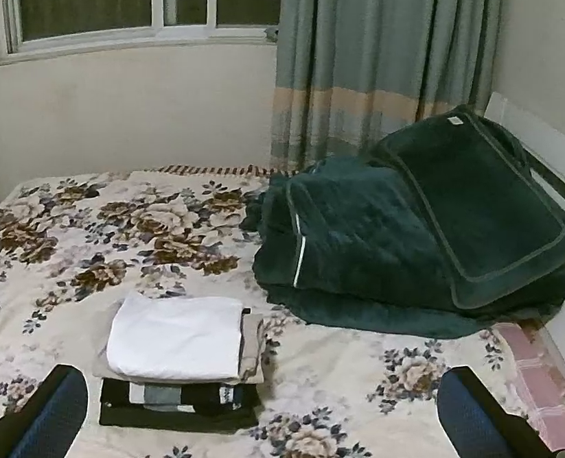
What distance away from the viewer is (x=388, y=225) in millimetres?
774

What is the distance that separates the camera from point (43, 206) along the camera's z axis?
103.8 cm

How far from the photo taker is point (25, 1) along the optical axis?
116.4cm

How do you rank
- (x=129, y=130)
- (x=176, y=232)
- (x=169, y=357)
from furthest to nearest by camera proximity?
(x=129, y=130) → (x=176, y=232) → (x=169, y=357)

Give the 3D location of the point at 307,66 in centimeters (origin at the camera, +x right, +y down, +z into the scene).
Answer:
(7.6, -47.5, 117.6)

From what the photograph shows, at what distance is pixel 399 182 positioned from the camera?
2.790 feet

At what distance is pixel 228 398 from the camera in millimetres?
512

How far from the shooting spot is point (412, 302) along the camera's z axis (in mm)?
730

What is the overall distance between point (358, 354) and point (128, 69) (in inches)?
42.71

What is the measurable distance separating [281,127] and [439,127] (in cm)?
49.6

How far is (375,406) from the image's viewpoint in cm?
59.8

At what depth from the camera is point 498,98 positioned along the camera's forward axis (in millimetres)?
1122

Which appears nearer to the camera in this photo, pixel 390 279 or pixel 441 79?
pixel 390 279

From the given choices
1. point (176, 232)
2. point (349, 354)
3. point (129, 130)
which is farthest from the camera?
point (129, 130)

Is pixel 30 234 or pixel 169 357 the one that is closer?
pixel 169 357

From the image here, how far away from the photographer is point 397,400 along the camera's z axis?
60.9cm

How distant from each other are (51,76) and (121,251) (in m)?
0.773

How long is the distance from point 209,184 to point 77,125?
564 millimetres

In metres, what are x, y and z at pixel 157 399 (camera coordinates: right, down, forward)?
(-0.163, 0.225, 0.510)

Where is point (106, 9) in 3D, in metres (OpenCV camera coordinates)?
(-0.592, -0.761, 1.219)

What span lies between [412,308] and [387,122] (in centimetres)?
72.8

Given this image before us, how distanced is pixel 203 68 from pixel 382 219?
2.568 feet

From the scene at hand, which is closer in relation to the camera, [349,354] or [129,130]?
[349,354]
